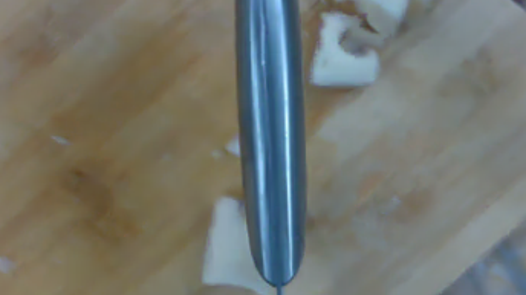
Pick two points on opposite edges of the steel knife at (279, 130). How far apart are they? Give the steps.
Actual size ≈ 1.5 cm
Endpoints: (240, 132), (304, 130)
Apparent size = √((304 − 240)² + (132 − 130)²) = 64 px
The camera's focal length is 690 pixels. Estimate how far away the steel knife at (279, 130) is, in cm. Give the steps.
Depth = focal length × actual size / apparent size = 690 × 1.5 / 64 = 16.2 cm
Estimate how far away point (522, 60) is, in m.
0.320
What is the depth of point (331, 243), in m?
0.320
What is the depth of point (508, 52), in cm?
31.9
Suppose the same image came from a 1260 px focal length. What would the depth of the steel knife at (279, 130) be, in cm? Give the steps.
Depth = focal length × actual size / apparent size = 1260 × 1.5 / 64 = 29.5 cm
